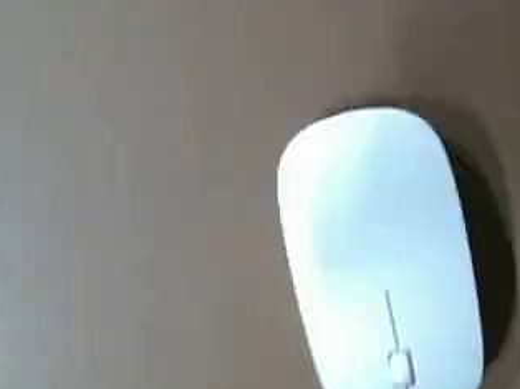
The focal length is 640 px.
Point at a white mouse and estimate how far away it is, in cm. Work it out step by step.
Position in the image: (366, 187)
Edges: (294, 283), (468, 249)
Span in the image = sqrt((468 - 294)^2 + (283 - 249)^2) = 177 px
True span: about 5.8 cm
Depth = focal length * true span / span in the image = 640 * 5.8 / 177 = 21.0 cm
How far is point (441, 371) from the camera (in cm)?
22.0
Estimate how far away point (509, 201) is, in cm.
22.5
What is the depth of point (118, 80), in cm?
21.9
